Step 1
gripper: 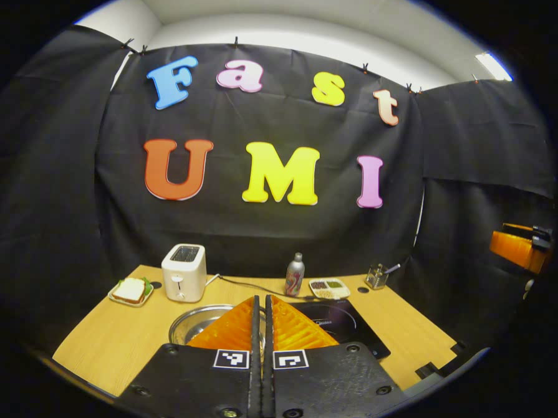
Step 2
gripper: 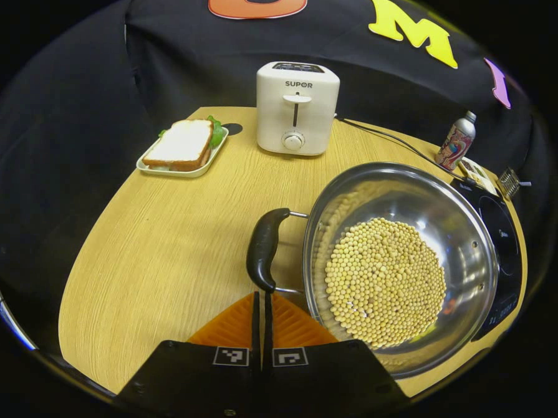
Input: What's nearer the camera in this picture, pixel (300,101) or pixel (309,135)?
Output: Pixel (300,101) is the nearer one.
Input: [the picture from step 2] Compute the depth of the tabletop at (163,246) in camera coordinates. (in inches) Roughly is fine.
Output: Its depth is about 8 inches.
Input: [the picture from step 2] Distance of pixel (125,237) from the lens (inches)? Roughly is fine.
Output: I'd say 8 inches.
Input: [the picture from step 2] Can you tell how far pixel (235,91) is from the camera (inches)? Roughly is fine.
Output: Roughly 18 inches.
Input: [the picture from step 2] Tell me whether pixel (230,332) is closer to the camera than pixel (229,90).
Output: Yes.
